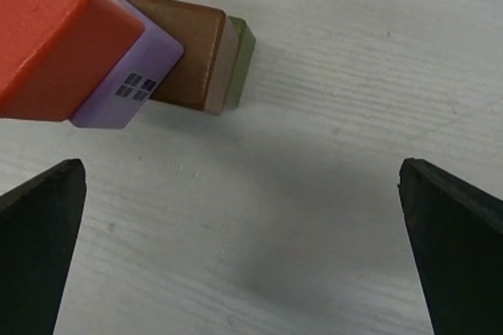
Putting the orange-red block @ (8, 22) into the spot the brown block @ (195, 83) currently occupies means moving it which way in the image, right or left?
right

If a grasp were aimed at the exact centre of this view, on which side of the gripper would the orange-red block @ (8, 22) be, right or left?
left

